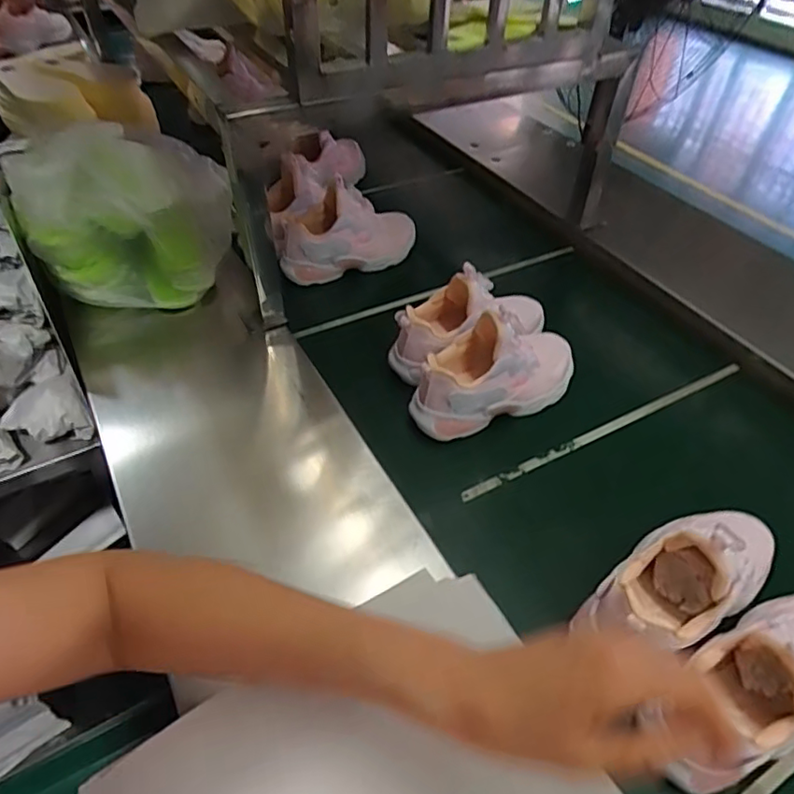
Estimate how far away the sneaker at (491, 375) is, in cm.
65.7
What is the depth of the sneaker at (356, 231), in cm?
87.8
